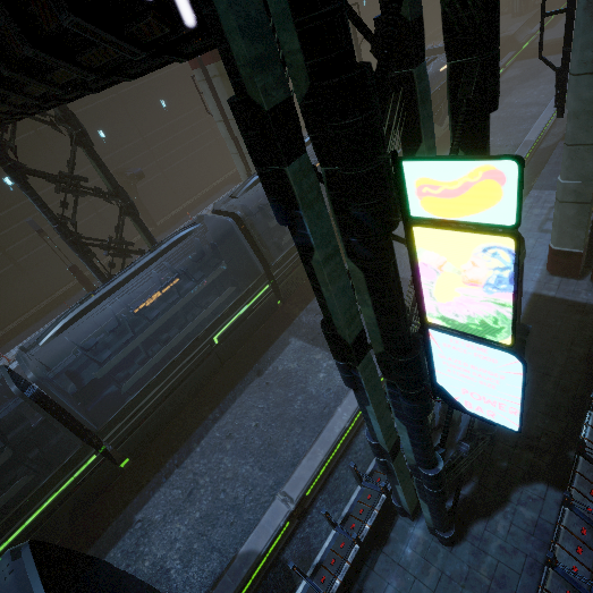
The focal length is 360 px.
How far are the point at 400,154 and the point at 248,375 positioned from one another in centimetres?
1496

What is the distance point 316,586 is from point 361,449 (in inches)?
157

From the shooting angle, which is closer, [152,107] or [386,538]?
[386,538]

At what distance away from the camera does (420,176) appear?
102 inches

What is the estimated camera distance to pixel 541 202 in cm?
1579

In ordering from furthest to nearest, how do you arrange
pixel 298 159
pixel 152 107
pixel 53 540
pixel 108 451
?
pixel 152 107, pixel 108 451, pixel 53 540, pixel 298 159

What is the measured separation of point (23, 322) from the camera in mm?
23570

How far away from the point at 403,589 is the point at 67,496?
973cm

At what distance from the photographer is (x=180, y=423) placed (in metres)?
14.8

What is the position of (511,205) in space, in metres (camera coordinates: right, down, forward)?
(1.40, -0.59, 2.32)

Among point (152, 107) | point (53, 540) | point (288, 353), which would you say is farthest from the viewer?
point (152, 107)

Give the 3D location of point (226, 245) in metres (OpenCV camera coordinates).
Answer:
(-2.97, -2.18, 15.26)

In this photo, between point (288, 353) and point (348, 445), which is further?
point (288, 353)

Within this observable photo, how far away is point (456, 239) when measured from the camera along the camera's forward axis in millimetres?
2771

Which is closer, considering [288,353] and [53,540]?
[53,540]

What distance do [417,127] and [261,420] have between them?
11.5m

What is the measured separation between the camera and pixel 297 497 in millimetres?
10517

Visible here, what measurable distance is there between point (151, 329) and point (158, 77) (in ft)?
76.7

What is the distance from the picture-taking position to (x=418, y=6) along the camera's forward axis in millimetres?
4142

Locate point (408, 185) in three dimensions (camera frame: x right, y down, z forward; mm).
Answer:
(852, -846, 2704)

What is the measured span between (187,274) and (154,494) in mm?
7642

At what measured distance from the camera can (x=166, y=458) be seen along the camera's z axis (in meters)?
13.8

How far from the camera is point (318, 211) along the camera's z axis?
3697mm
